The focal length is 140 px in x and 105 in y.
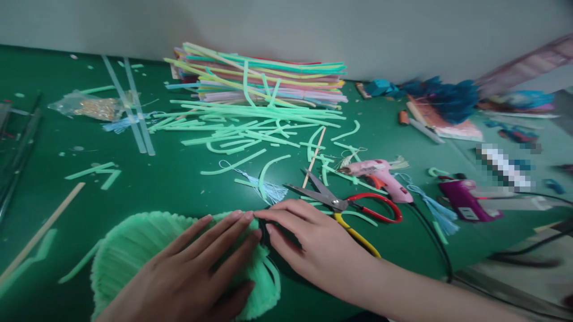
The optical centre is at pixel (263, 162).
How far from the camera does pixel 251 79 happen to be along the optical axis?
0.870 feet

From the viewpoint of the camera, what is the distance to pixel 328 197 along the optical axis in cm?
23.0

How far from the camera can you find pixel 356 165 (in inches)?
9.96

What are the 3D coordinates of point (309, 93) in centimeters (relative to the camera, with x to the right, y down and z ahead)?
(9.6, -19.3, 29.9)

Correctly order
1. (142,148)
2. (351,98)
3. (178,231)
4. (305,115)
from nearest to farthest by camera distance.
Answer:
(178,231) → (142,148) → (305,115) → (351,98)

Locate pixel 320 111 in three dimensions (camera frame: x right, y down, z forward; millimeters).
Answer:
(123, -148, 313)

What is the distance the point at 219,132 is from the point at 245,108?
7.6 centimetres

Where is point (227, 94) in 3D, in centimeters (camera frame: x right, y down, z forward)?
(-6.6, -16.3, 25.7)

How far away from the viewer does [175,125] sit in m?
0.236

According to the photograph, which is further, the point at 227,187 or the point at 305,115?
the point at 305,115

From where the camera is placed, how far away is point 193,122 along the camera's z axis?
0.808 ft

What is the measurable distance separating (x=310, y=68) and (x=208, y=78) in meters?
0.205

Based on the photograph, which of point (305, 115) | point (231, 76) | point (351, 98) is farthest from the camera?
point (351, 98)

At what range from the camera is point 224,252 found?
0.154 metres

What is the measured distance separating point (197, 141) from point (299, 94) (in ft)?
0.787

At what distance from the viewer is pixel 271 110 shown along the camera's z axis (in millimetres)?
277

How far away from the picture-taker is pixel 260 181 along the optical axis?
221 millimetres

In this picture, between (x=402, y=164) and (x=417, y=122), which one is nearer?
(x=402, y=164)

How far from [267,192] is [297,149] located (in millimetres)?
120

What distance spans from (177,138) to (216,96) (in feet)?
0.394

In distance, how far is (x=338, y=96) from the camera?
312 millimetres

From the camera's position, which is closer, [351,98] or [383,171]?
[383,171]

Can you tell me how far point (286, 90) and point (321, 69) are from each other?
0.283ft
